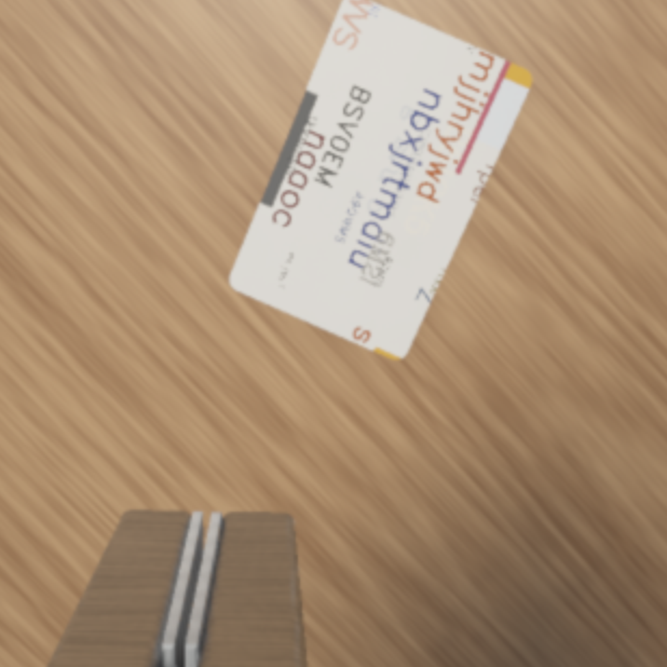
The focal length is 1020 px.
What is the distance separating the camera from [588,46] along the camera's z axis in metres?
0.264

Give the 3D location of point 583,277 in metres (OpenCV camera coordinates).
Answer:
(0.068, -0.015, 0.277)

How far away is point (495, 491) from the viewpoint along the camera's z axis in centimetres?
29.4

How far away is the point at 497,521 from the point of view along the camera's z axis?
296 mm

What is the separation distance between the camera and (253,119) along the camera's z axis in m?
0.277

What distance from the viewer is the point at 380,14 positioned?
266mm

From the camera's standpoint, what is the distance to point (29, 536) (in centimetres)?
31.3

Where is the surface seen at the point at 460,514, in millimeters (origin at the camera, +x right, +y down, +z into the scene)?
(37, 52, 297)

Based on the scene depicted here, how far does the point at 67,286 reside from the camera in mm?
293

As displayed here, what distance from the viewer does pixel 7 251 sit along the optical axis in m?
0.293

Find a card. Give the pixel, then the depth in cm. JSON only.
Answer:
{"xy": [378, 175], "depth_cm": 27.6}
